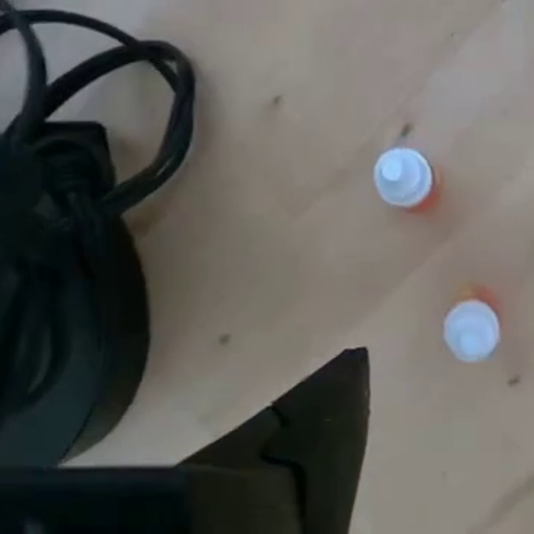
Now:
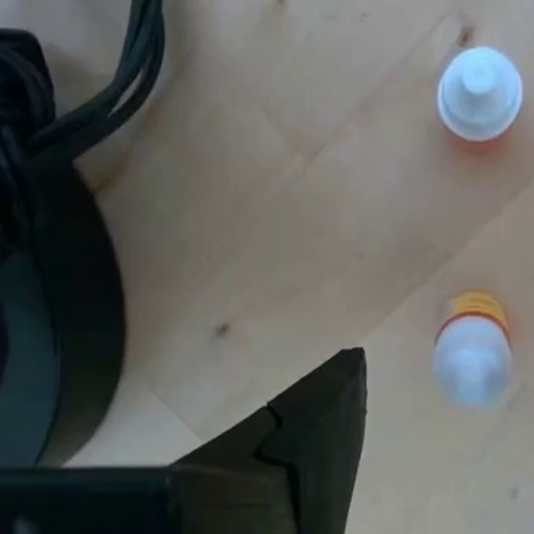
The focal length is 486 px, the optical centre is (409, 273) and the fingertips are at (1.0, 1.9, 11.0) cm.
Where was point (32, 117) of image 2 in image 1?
[100, 184]
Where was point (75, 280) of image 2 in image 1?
[117, 302]
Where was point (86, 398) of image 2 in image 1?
[110, 402]
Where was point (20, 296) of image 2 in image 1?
[79, 314]
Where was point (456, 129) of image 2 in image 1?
[388, 199]
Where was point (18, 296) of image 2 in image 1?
[78, 315]
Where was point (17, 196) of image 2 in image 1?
[88, 238]
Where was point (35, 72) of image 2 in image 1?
[104, 154]
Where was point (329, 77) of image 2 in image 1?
[312, 156]
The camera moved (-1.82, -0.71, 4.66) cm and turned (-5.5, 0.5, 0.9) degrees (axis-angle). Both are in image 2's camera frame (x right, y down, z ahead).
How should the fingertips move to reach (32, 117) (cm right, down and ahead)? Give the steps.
Match in image 1: (100, 184)
Lens distortion: small
Corrected for the turn = (100, 184) rotated by (5.5, -0.5, -0.9) degrees = (85, 139)
Shift in x = 85 - 32 = 53 px
Pixels from centre = 85 - 409 = -324 px
Depth = (focal length * move right - pixels from centre * move ahead) / shift = (486 * (-1.82) - (-324) * 4.66) / 53 = (-884.52 - (-1509.84)) / 53 = 625.32 / 53 = 11.8 cm
Right of the camera = (x - centre x) * depth / focal length = (32 - 409) * 11.8 / 486 = -9.2 cm
Down from the camera = (y - centre y) * depth / focal length = (117 - 273) * 11.8 / 486 = -3.8 cm
From the fingertips = (right, down, depth) - fingertips = (-9.2, -3.8, 11.8) - (1.0, 1.9, 11.0) = (-10.2, -5.7, 0.8) cm
Between the fingers? no
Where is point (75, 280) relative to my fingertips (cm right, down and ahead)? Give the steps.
Match in image 1: (117, 302)
Lens distortion: small
Corrected for the turn = (117, 302) rotated by (5.5, -0.5, -0.9) degrees = (112, 260)
Shift in x = 112 - 75 = 37 px
Pixels from centre = 112 - 409 = -297 px
Depth = (focal length * move right - pixels from centre * move ahead) / shift = (486 * (-1.82) - (-297) * 4.66) / 37 = (-884.52 - (-1384.02)) / 37 = 499.5 / 37 = 13.5 cm
Right of the camera = (x - centre x) * depth / focal length = (75 - 409) * 13.5 / 486 = -9.3 cm
Down from the camera = (y - centre y) * depth / focal length = (280 - 273) * 13.5 / 486 = 0.2 cm
From the fingertips = (right, down, depth) - fingertips = (-9.3, 0.2, 13.5) - (1.0, 1.9, 11.0) = (-10.3, -1.7, 2.5) cm
Between the fingers? no
